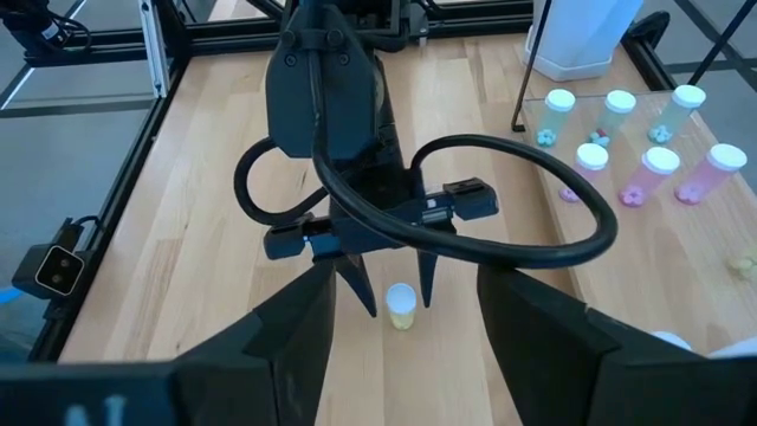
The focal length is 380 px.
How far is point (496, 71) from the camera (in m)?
0.585
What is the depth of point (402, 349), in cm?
36.4
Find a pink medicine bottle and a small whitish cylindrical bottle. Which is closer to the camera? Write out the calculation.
Pink medicine bottle: pixel (724, 160), depth ≈ 32.7 cm
Small whitish cylindrical bottle: pixel (687, 99), depth ≈ 37.5 cm
Compare the depths: 32.7 < 37.5
Answer: pink medicine bottle
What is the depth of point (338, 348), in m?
0.369
